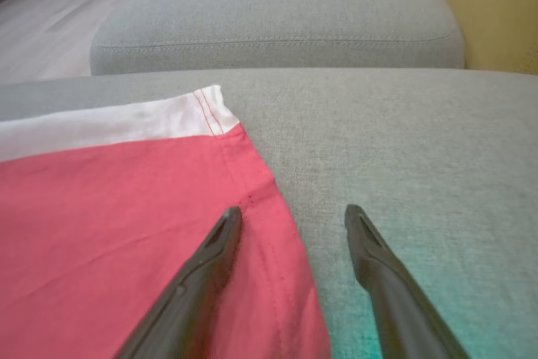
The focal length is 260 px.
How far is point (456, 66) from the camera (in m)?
0.342
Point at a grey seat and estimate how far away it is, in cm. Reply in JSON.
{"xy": [181, 27], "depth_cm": 33.7}
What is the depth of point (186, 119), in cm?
14.7
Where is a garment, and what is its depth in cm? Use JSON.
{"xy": [98, 188], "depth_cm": 12.4}
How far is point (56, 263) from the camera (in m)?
0.099
